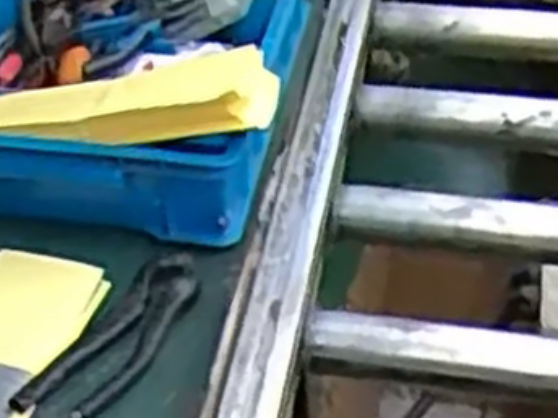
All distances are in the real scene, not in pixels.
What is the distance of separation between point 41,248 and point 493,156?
480 millimetres

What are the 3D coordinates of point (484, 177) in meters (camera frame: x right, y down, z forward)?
(0.200, -0.031, 1.163)

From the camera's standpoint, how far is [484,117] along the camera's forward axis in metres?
1.059

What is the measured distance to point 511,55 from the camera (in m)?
1.214

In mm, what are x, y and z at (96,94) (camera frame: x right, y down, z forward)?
(-136, -85, 859)

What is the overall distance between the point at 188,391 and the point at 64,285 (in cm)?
12.5

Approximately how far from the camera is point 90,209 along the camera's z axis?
85.0 cm

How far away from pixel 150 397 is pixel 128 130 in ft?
0.607

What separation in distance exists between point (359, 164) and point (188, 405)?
1.382ft

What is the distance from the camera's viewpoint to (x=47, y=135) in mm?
807

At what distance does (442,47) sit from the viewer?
120.0cm

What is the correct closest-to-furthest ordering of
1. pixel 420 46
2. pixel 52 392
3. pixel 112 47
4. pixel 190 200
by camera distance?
pixel 52 392
pixel 190 200
pixel 112 47
pixel 420 46

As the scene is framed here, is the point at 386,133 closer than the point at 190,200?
No

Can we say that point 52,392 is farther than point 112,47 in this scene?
No

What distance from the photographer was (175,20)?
961 millimetres

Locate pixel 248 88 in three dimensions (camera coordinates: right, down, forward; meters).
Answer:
(-0.021, -0.082, 0.795)

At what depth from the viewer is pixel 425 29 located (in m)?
1.177

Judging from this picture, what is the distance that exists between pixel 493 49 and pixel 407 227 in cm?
33.5

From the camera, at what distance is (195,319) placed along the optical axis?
0.803 meters

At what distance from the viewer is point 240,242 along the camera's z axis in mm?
859

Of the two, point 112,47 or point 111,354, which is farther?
point 112,47

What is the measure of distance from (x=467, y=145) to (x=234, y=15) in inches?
10.67

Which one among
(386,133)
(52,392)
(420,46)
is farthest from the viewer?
(420,46)
